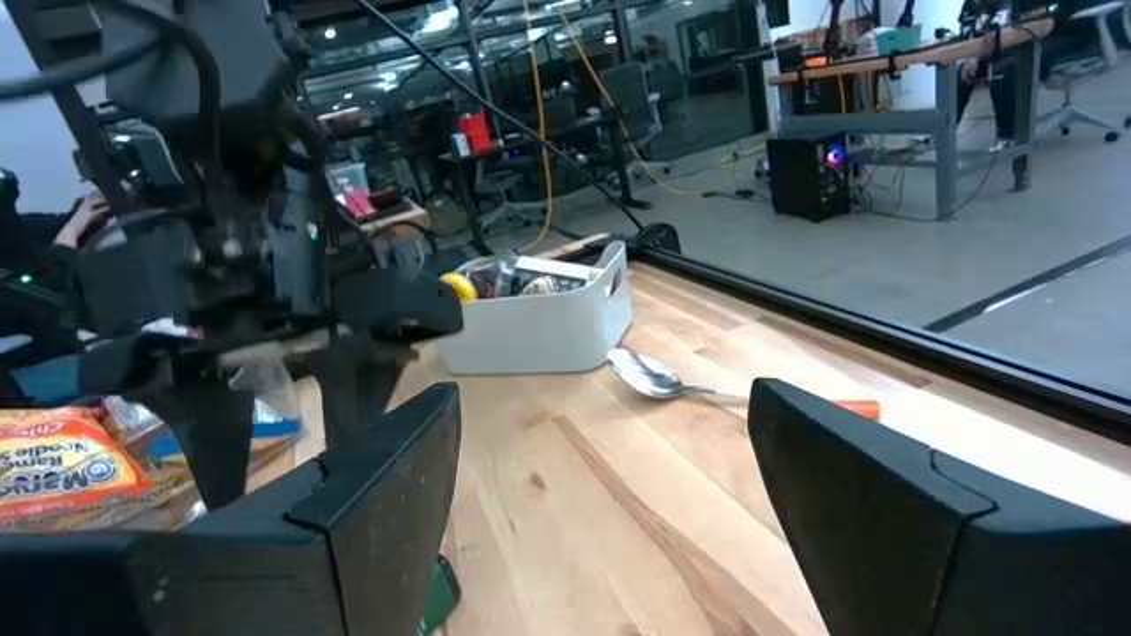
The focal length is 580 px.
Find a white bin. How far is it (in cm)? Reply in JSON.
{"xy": [532, 334], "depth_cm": 52.0}
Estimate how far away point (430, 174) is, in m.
4.349
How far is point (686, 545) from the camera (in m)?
0.318
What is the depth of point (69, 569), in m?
0.036
